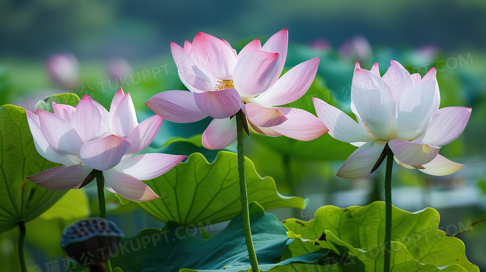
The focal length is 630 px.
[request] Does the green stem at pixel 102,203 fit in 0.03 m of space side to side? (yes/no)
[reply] Yes.
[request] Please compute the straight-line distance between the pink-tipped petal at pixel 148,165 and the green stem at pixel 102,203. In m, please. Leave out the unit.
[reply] 0.082
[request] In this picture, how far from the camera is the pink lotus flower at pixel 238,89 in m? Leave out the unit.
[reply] 0.801
